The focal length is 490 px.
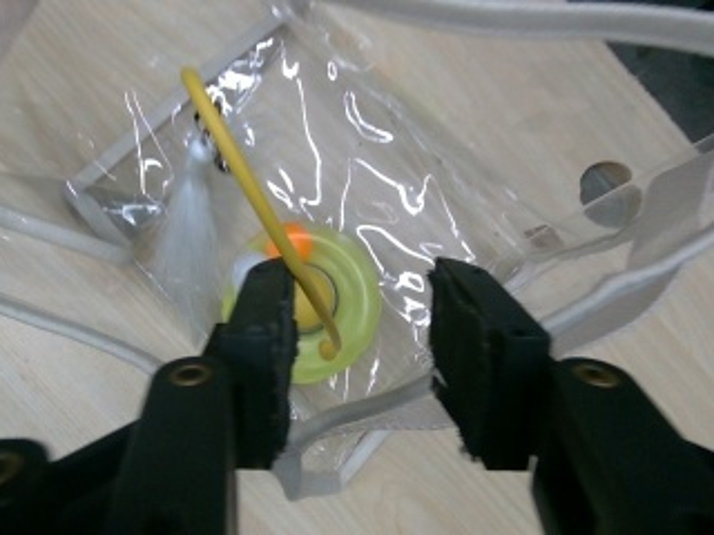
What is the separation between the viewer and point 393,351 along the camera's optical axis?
1.024ft

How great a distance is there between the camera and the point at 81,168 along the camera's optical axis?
0.938 feet

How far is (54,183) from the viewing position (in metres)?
0.283

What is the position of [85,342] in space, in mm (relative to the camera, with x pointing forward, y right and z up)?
(273, -159, -44)

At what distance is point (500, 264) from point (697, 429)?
187mm

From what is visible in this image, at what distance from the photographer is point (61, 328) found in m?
0.270

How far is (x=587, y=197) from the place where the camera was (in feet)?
1.193

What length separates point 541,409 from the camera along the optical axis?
0.076 metres

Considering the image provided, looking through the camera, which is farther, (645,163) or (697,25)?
(645,163)

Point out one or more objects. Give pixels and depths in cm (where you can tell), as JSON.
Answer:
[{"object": "yellow-green disc", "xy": [346, 304]}, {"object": "thin yellow cord", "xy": [244, 168]}, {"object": "white tassel", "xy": [188, 217], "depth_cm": 29.3}]

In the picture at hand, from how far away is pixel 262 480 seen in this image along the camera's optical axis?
0.948ft

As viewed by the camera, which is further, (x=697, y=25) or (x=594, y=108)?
(x=594, y=108)

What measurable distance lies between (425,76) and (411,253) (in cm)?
12.5

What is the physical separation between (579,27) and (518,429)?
0.362 feet

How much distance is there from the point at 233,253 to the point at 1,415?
162 mm

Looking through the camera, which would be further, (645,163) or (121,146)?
(645,163)

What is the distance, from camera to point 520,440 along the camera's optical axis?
81mm

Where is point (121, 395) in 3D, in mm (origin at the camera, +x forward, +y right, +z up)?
(276, -139, -76)
